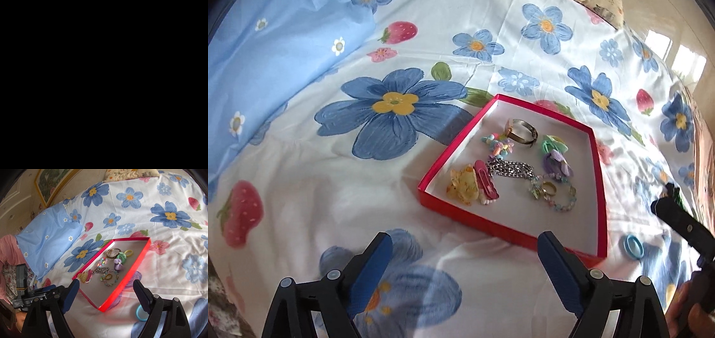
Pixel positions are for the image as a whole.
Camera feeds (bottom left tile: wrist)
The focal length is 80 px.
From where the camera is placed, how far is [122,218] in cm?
50.4

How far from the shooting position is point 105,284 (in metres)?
0.232

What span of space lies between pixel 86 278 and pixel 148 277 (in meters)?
0.223

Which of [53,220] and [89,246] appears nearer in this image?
[89,246]

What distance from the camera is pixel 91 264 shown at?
360 mm

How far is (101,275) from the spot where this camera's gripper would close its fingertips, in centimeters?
15.4

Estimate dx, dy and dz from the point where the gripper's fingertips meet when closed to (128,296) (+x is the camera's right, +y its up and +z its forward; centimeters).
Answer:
(5.1, -5.3, 3.7)

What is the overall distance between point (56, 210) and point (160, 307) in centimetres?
109.2

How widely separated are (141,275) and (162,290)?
2.86 inches

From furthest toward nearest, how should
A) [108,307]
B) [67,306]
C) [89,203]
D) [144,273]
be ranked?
[89,203] > [144,273] > [108,307] > [67,306]

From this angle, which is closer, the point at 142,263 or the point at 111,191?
the point at 142,263

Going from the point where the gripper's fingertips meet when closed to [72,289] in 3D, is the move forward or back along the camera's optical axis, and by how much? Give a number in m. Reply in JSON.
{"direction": "back", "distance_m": 0.042}

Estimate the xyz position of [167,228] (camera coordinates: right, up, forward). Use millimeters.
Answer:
(287, 136, 271)

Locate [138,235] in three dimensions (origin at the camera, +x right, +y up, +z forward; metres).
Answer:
(0.160, 0.112, 0.359)

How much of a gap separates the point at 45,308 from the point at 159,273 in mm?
235

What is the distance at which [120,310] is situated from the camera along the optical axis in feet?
0.473

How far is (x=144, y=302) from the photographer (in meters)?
0.071

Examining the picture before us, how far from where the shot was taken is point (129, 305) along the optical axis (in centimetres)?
14.5

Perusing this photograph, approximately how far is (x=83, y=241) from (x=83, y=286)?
16.34 inches

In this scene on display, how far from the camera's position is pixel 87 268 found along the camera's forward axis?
1.151 feet

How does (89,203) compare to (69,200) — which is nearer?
(89,203)

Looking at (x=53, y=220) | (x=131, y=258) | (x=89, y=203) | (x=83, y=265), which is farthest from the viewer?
(x=53, y=220)

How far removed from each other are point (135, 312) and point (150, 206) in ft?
1.849

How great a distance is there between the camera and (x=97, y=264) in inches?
13.84

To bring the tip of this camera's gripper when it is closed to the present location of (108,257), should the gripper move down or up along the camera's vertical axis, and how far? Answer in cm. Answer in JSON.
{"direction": "up", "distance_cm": 3.9}

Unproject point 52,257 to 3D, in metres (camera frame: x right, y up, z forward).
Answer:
(-0.430, 0.007, 0.555)

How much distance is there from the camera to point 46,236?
2.138 ft
